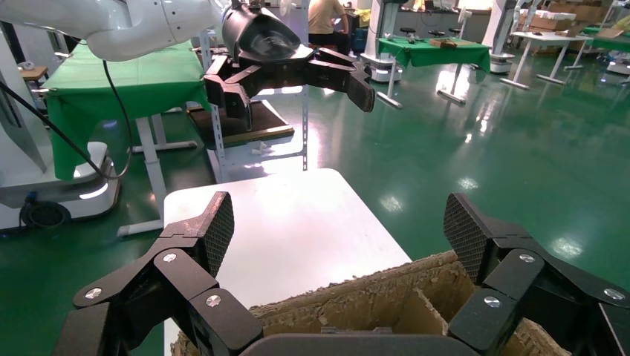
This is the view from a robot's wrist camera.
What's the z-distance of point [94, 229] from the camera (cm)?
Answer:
About 169.8 centimetres
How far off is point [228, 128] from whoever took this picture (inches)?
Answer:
About 73.8 inches
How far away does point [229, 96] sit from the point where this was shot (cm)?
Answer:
About 26.8 centimetres
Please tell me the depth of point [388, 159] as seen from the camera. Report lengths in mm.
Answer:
About 2625 millimetres
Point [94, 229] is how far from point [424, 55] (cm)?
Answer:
About 319.5 centimetres
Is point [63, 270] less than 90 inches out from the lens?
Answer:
Yes
